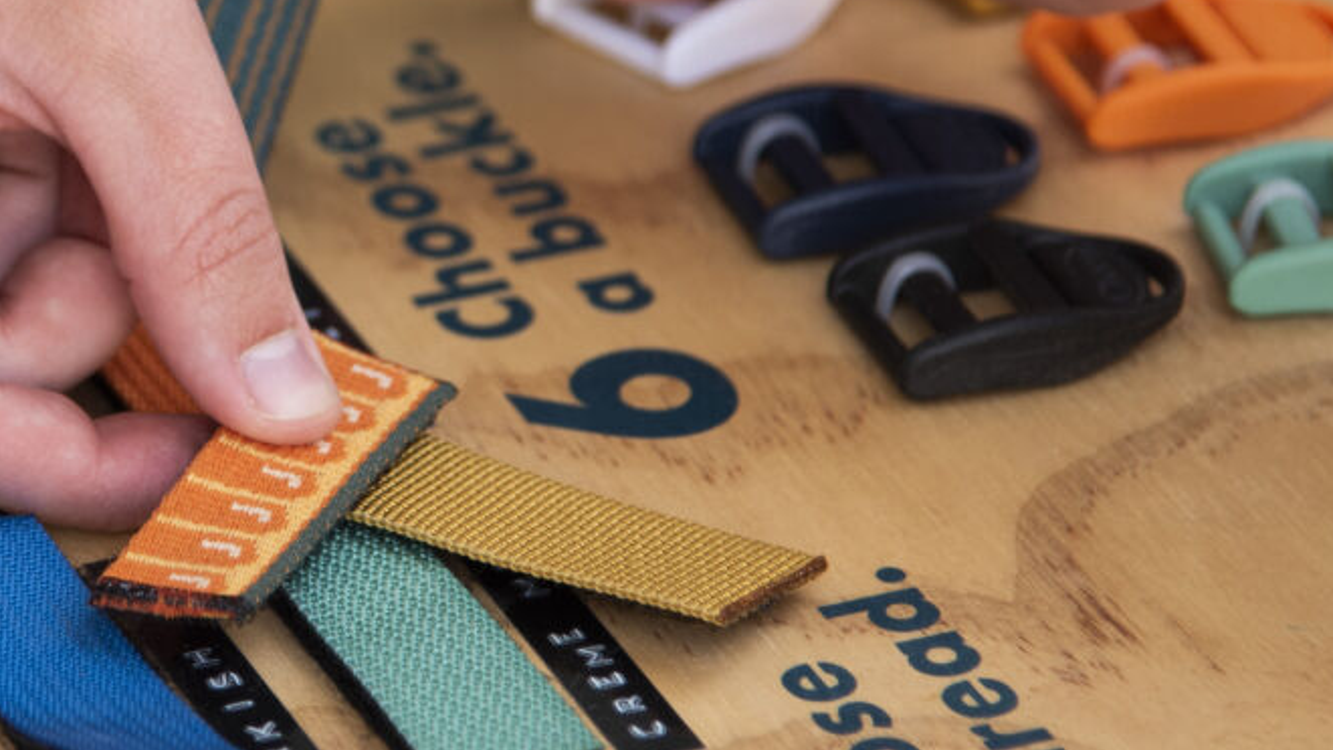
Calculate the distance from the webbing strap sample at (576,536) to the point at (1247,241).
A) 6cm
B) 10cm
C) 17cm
B

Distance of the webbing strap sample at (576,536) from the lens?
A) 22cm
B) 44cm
B

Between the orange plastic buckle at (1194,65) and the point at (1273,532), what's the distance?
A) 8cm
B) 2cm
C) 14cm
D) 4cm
A

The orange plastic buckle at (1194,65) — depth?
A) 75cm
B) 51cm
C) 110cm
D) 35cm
B

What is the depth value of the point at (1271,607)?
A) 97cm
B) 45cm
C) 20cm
B

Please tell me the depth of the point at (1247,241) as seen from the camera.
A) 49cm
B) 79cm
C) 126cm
A

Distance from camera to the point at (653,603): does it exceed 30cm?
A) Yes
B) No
A

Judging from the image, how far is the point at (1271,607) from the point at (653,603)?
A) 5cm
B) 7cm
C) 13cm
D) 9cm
B

